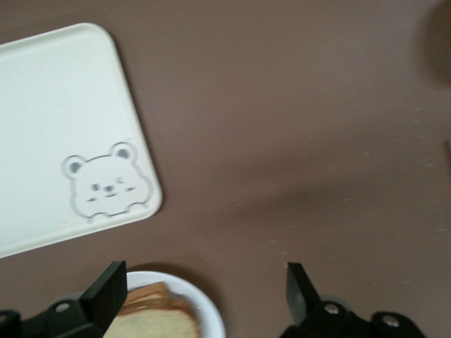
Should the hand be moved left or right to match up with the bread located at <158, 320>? left
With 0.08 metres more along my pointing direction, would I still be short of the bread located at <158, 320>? yep
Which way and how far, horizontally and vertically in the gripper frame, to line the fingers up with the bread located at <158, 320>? left by 0.078 metres, down by 0.161 metres
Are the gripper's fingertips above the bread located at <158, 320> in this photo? yep
